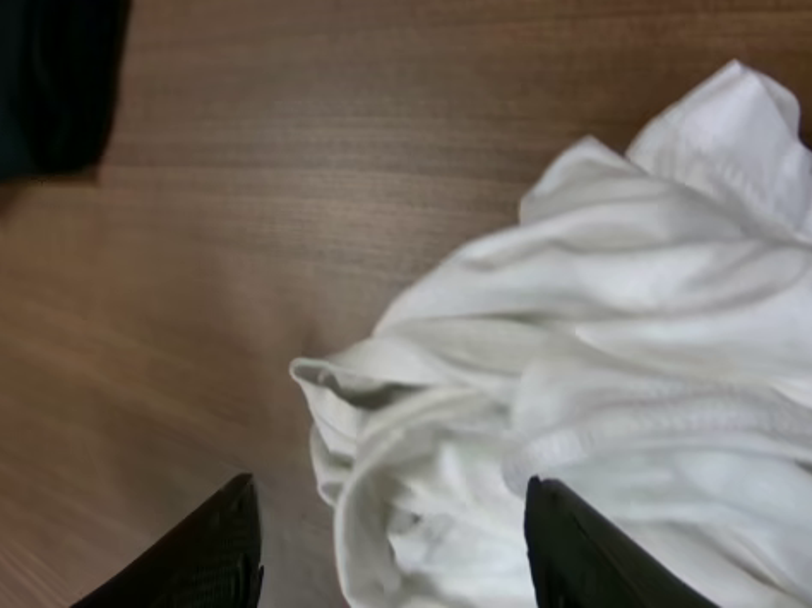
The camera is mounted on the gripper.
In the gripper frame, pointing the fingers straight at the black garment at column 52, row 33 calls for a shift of 20.1 cm to the left and 7.8 cm up.
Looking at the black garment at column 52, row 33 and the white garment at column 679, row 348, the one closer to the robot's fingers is the white garment.
